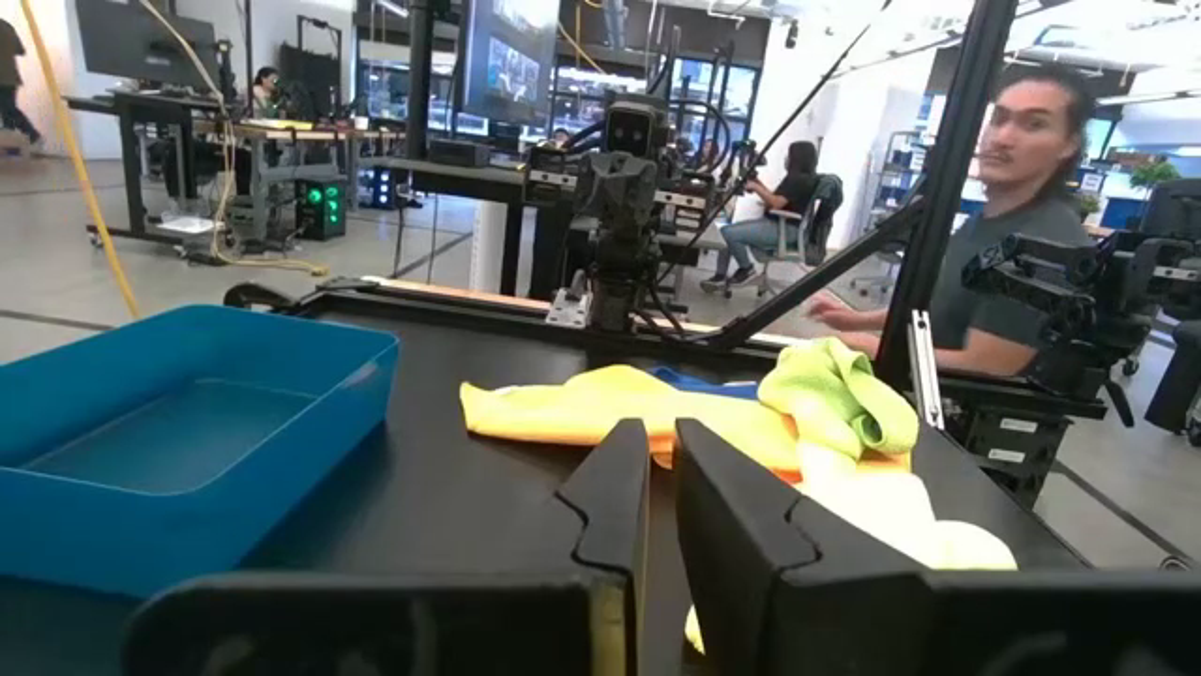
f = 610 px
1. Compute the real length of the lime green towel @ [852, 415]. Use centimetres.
13.4 cm
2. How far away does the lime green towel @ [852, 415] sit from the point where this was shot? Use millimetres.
500 mm
